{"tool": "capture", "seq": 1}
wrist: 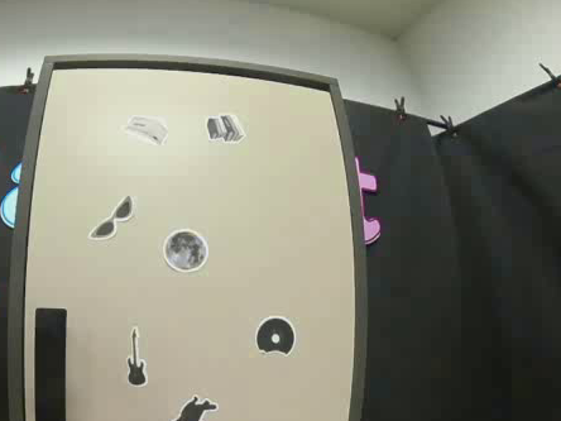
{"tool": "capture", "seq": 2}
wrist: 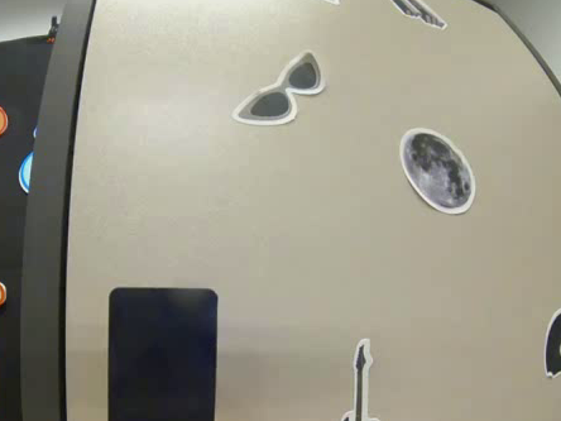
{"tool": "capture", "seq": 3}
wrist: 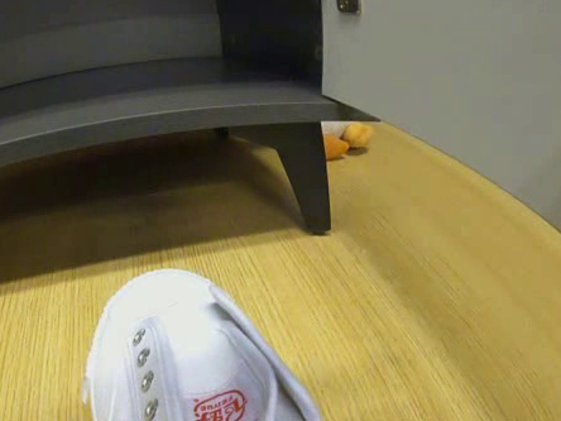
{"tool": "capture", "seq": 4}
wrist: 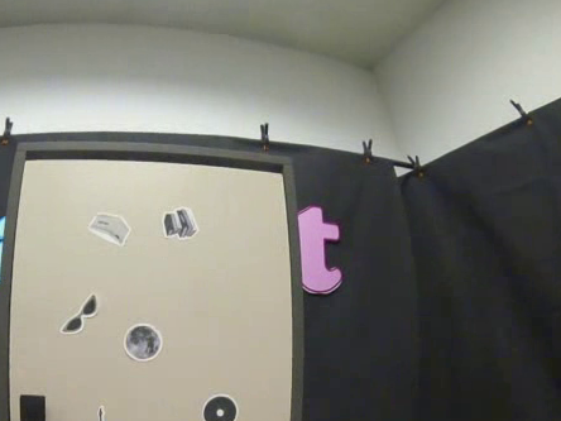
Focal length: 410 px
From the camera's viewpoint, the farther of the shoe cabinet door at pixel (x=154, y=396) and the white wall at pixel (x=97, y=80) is the white wall.
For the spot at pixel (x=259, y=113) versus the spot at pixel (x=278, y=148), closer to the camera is the spot at pixel (x=278, y=148).
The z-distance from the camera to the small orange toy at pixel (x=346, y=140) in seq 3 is 53.5 cm.
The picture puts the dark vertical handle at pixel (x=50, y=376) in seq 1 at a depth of 24.9 cm.
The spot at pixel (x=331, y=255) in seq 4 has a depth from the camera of 95.9 cm.
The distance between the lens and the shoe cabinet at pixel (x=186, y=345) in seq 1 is 29.6 cm.
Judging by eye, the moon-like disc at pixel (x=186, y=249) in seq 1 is 32.3 cm from the camera.
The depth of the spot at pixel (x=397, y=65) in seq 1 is 134.3 cm.
